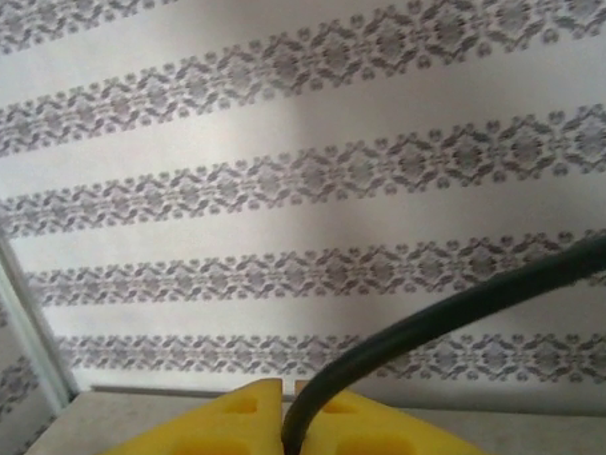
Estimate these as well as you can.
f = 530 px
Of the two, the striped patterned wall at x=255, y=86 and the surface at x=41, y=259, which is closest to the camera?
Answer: Looking at the striped patterned wall at x=255, y=86 and the surface at x=41, y=259, the camera sits closer to the striped patterned wall at x=255, y=86.
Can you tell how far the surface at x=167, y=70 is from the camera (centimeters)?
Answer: The estimated depth of the surface at x=167, y=70 from the camera is 63.4 centimeters.
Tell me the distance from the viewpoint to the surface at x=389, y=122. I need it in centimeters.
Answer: In this image, the depth of the surface at x=389, y=122 is roughly 58.1 centimeters.
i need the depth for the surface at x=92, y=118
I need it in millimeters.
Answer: The estimated depth of the surface at x=92, y=118 from the camera is 697 millimeters.
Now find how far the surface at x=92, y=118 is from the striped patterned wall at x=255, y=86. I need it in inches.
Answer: The surface at x=92, y=118 lies at a distance from the striped patterned wall at x=255, y=86 of about 9.7 inches.
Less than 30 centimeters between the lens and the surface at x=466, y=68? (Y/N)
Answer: N
